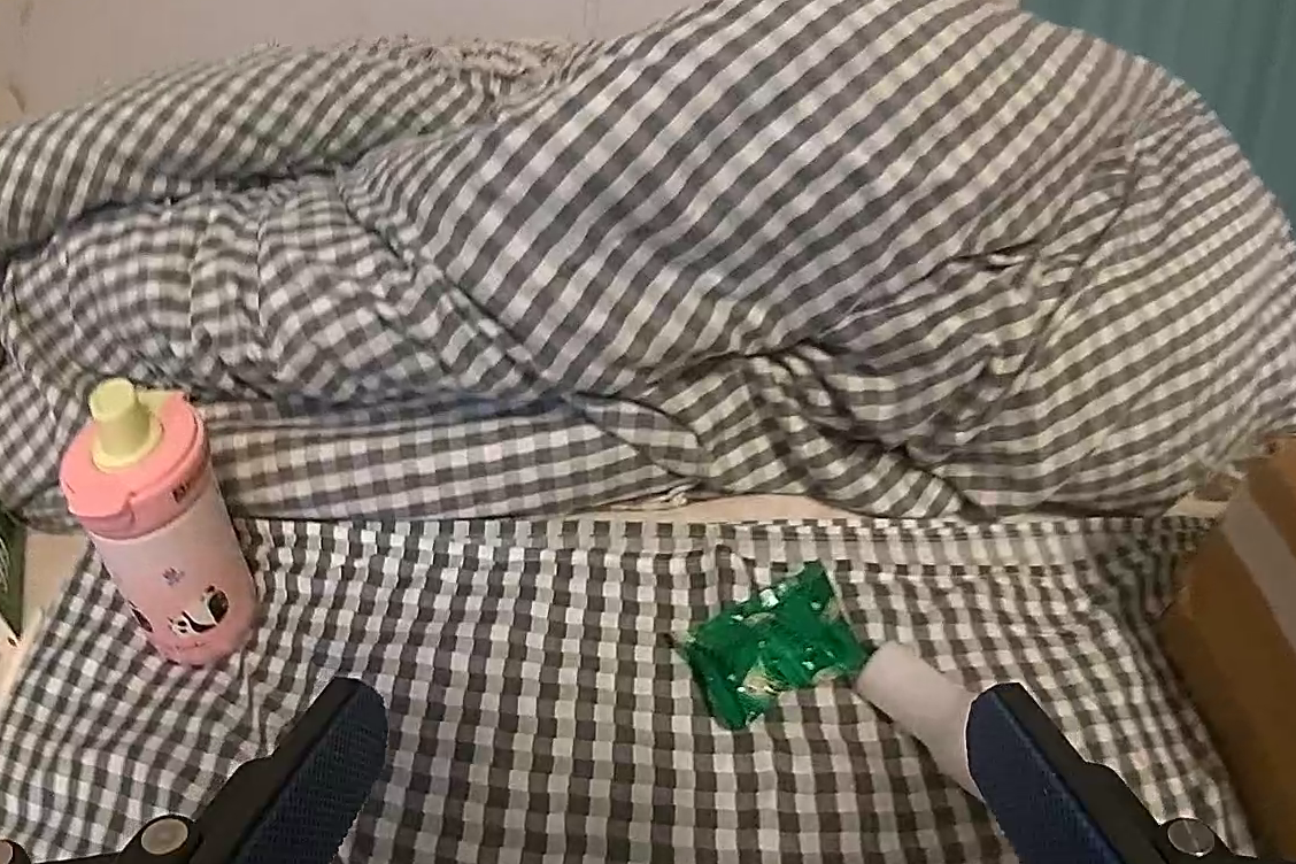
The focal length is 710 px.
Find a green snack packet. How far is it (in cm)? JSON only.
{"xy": [781, 639], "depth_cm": 32.6}
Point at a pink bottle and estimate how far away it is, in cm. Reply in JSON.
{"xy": [143, 493], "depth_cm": 25.0}
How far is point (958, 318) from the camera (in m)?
0.36
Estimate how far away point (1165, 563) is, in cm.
38.1
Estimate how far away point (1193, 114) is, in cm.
40.7
